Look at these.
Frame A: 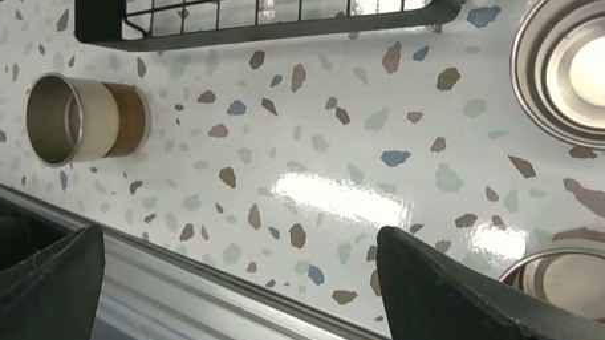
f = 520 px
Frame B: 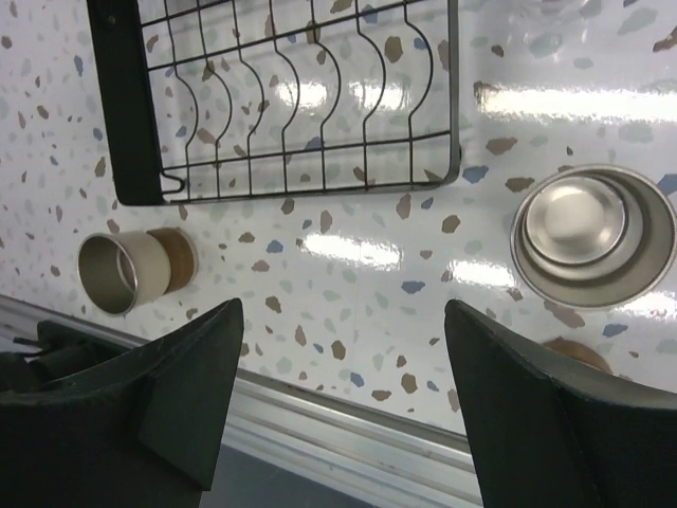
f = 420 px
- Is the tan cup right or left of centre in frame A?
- left
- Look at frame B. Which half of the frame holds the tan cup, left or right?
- left
